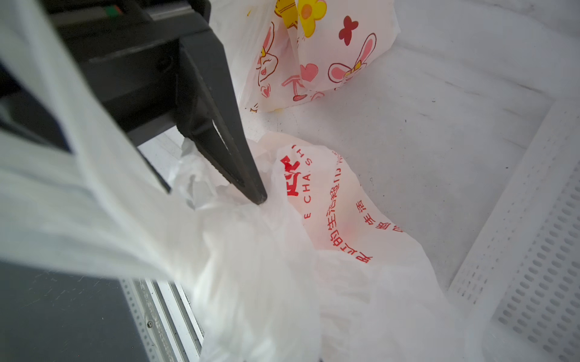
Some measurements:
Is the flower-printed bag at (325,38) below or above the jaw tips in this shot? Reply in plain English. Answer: In the shot, the flower-printed bag at (325,38) is above the jaw tips.
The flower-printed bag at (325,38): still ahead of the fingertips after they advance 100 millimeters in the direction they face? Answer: yes
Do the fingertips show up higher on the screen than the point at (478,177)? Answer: No.
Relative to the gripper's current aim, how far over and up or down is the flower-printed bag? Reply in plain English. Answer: Shift 45 millimeters to the right and 119 millimeters up.
